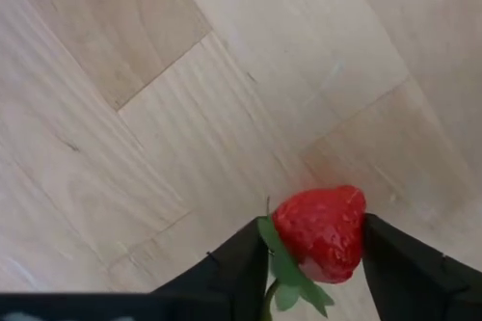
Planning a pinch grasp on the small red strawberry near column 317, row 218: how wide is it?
Just about 2.5 centimetres.

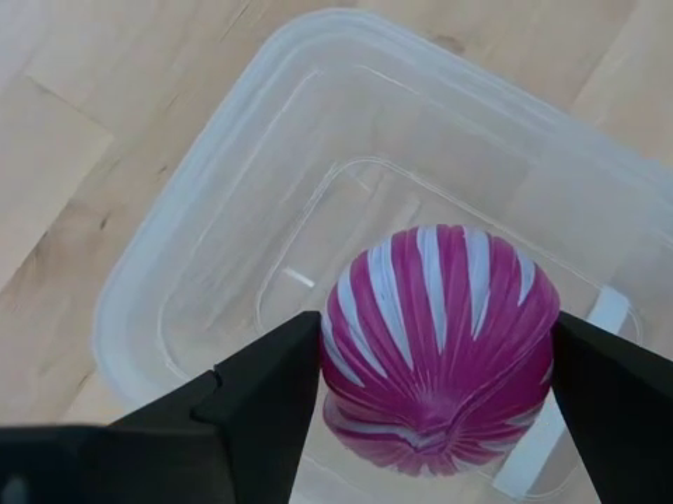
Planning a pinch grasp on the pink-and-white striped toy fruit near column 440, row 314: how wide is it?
Just about 4.8 centimetres.

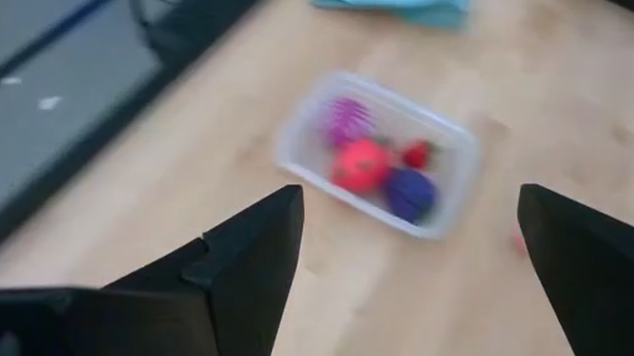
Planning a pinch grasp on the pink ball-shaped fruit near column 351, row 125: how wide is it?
Just about 4.9 centimetres.

